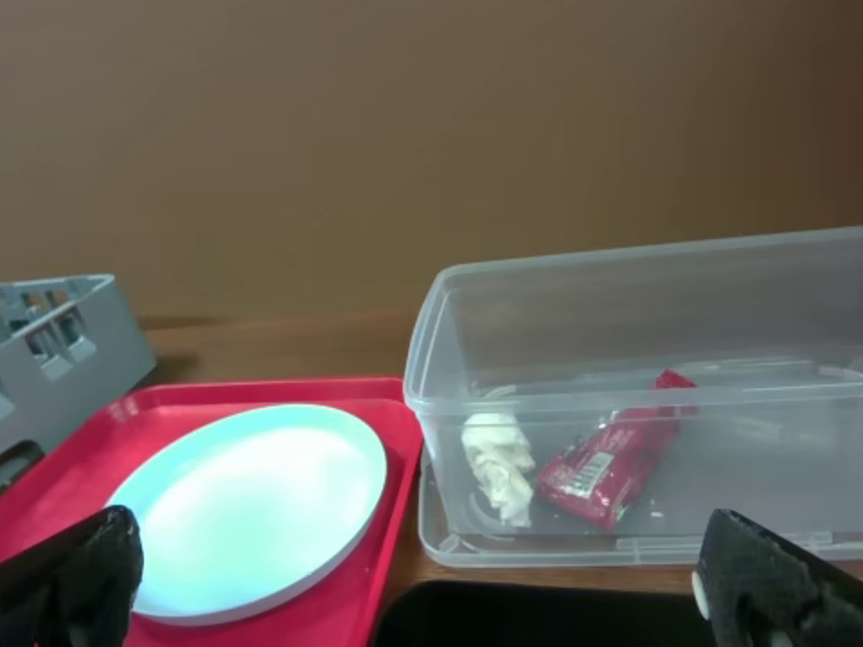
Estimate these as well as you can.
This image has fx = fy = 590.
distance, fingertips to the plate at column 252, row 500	32cm
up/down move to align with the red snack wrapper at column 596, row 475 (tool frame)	down: 12cm
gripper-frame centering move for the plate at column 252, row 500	left: 11cm / down: 20cm
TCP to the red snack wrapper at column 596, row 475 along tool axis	16cm
